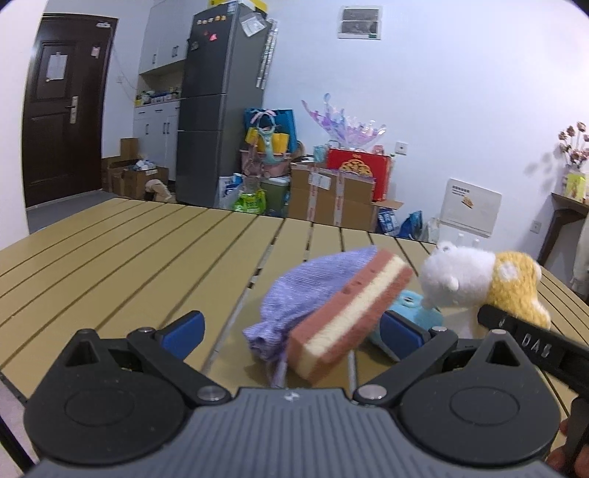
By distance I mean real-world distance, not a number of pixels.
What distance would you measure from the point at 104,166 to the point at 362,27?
119.26 inches

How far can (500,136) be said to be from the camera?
1.452 meters

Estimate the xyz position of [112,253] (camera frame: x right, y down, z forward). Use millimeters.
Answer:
(-274, 11, 352)

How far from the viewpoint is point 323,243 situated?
0.495 m

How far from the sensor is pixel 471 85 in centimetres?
143.8

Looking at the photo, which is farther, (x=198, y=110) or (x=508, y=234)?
(x=198, y=110)

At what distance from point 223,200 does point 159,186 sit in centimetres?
80.9

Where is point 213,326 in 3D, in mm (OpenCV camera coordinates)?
(-76, 77, 250)

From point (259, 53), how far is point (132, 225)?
220.8 cm

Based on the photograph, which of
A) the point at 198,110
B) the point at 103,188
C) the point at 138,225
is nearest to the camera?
the point at 138,225

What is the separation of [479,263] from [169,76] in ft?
11.246

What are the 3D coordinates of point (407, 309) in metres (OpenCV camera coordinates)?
(0.108, 0.060, 0.240)

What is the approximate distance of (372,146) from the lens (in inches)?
75.94

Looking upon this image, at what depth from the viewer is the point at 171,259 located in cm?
36.3

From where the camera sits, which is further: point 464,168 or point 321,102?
point 321,102

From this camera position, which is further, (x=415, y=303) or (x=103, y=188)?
(x=103, y=188)

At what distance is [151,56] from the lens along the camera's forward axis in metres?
2.365

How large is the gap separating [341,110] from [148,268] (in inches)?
81.06

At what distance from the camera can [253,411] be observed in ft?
0.176

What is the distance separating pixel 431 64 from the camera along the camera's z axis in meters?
1.527

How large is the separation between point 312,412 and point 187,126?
2.408m

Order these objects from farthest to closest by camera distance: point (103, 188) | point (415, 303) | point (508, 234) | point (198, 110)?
1. point (103, 188)
2. point (198, 110)
3. point (508, 234)
4. point (415, 303)

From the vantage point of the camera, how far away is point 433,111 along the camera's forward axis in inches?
65.12
